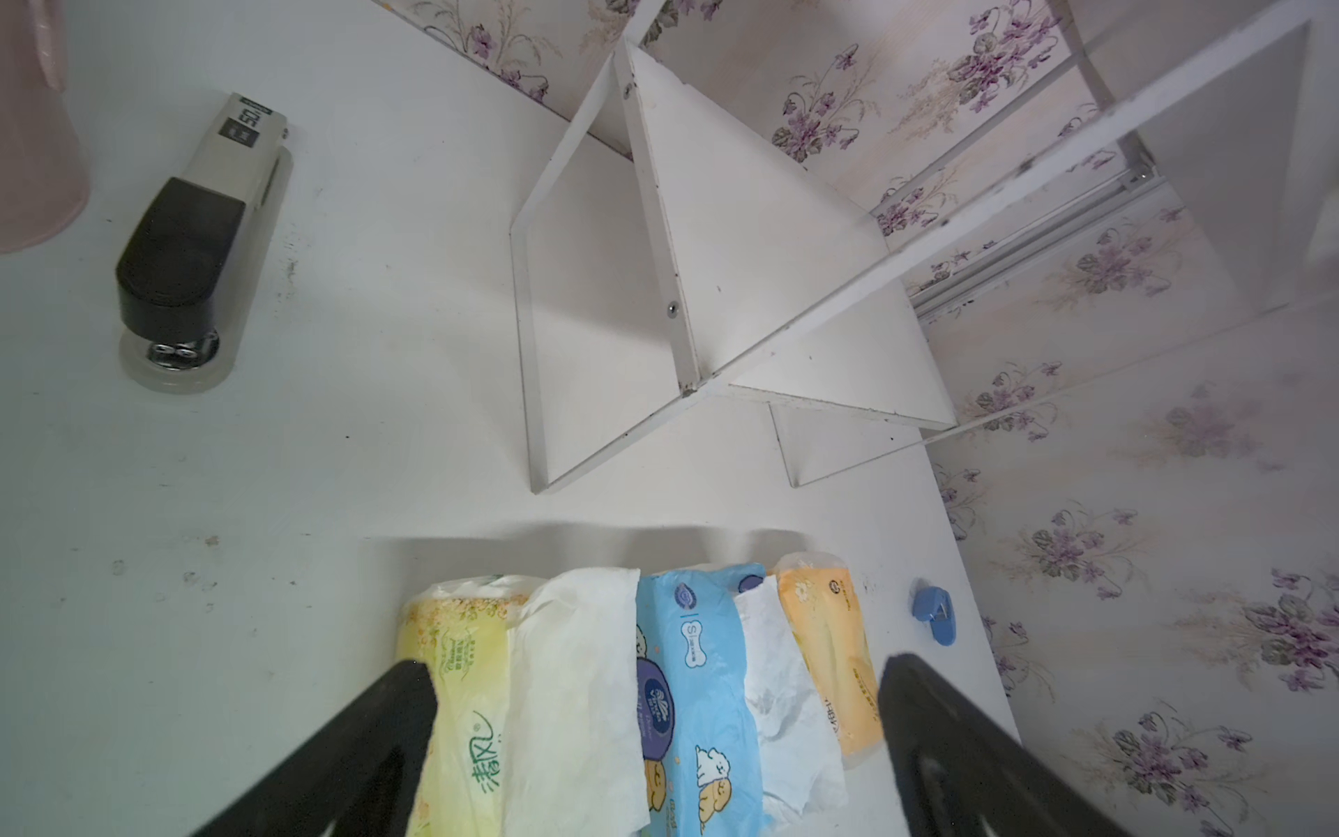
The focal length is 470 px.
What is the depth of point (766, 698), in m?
0.281
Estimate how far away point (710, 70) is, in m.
0.486
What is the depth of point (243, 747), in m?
0.189
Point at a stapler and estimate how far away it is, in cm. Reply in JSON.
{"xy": [188, 268], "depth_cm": 18.9}
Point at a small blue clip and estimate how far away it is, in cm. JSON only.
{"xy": [932, 608], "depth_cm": 53.5}
